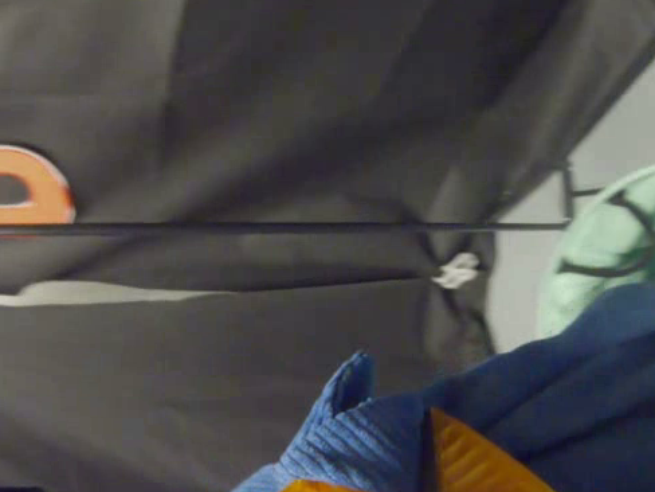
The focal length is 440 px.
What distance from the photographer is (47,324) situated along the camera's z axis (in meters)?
0.793

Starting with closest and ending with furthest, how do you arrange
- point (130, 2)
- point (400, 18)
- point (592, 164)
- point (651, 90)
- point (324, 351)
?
point (130, 2), point (400, 18), point (651, 90), point (592, 164), point (324, 351)

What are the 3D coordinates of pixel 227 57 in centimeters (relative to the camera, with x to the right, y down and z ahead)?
(-13.9, -27.3, 50.4)

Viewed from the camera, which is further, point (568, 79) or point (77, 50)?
point (568, 79)

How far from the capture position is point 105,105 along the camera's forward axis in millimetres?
505

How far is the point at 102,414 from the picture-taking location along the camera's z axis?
917mm

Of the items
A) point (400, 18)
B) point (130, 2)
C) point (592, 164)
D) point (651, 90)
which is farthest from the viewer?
point (592, 164)

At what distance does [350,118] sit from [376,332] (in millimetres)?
676

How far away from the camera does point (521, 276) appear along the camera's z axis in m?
1.105

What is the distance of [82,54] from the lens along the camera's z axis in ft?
1.427

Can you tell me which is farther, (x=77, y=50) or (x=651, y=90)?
(x=651, y=90)

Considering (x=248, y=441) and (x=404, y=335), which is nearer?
(x=248, y=441)

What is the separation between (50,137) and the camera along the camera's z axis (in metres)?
0.524

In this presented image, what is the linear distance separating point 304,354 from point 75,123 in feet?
2.546

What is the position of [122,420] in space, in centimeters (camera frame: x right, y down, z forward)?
(-54.4, 49.1, 93.8)

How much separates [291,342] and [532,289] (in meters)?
0.649

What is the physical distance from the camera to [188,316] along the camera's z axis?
1.012 m

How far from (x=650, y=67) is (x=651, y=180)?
1.628ft

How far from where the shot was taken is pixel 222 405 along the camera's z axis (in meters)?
0.976

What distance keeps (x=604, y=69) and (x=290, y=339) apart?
0.975 metres

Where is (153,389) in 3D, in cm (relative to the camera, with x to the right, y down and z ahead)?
(-42.8, 37.8, 92.7)

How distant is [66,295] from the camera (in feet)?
2.728

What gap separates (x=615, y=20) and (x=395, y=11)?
43.2 cm
